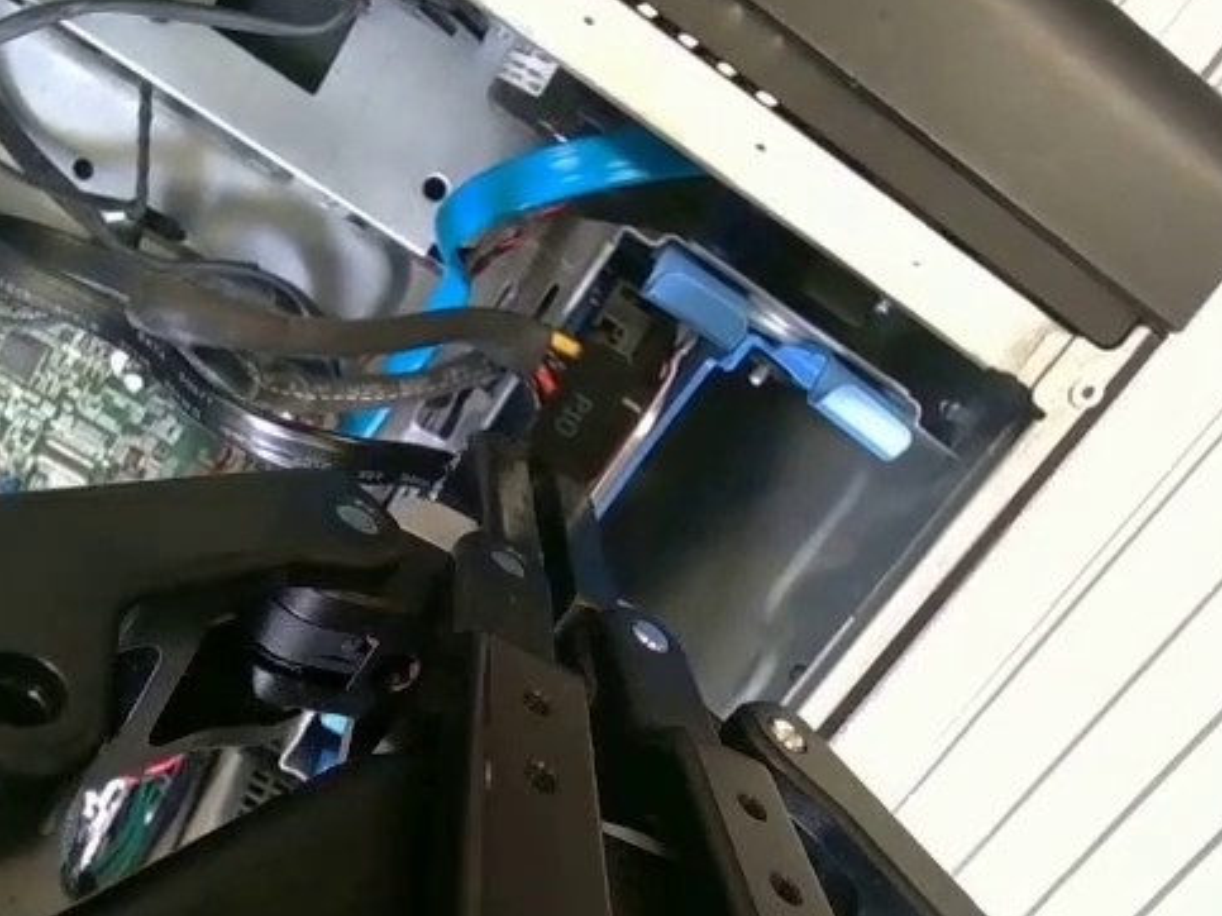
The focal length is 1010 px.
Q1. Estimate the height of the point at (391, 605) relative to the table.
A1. 20.7 cm

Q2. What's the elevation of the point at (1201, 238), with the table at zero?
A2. 16.5 cm

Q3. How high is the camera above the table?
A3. 30.7 cm

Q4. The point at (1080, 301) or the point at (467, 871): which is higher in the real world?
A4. The point at (467, 871)

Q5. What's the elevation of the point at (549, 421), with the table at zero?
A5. 14.6 cm

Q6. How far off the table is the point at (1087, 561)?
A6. 0.0 cm

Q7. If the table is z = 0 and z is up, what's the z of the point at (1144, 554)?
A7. 0.0 cm

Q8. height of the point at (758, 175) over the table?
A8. 16.3 cm

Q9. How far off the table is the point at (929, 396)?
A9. 15.0 cm

